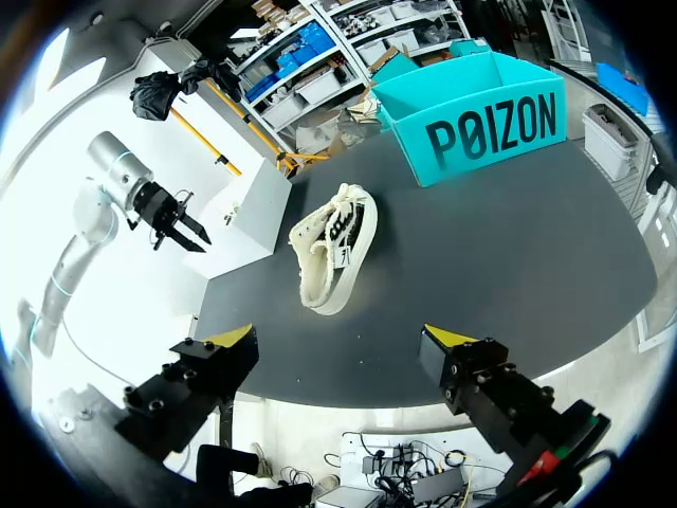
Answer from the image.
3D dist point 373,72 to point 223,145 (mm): 1608
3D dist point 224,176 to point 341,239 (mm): 1920
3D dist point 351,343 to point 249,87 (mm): 2971
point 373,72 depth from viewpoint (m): 1.517
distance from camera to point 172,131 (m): 1.312
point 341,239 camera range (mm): 359
